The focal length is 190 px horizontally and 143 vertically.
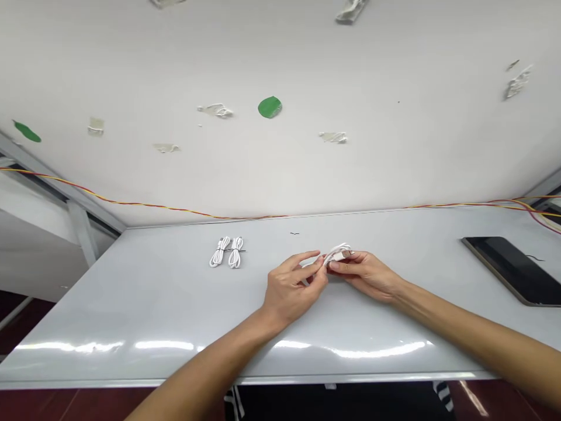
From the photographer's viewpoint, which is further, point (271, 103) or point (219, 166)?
point (219, 166)

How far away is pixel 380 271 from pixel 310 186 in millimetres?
376

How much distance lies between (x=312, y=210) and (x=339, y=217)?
95 mm

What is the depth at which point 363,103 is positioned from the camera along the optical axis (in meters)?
0.58

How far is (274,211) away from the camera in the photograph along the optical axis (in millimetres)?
567

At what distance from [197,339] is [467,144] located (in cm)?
95.9

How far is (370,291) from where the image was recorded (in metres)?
0.31

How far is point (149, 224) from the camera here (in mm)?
547

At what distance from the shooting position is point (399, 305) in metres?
0.29

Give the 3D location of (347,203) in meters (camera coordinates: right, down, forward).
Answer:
(0.205, -0.030, 0.574)

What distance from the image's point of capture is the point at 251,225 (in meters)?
0.52

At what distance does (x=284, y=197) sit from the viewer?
57.7 cm

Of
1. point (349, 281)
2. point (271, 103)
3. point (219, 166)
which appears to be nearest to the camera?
point (271, 103)

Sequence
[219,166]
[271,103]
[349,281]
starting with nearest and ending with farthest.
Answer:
[271,103]
[349,281]
[219,166]

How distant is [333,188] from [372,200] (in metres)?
0.13

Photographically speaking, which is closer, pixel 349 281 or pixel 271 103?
pixel 271 103

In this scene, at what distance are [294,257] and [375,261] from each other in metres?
0.14

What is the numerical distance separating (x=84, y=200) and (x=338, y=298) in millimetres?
646

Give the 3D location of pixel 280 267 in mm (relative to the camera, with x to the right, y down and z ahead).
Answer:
(0, 119, 294)

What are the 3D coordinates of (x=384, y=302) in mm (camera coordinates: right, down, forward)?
(164, 192, 300)

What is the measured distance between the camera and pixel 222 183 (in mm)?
559

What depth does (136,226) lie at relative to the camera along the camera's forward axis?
0.56 meters
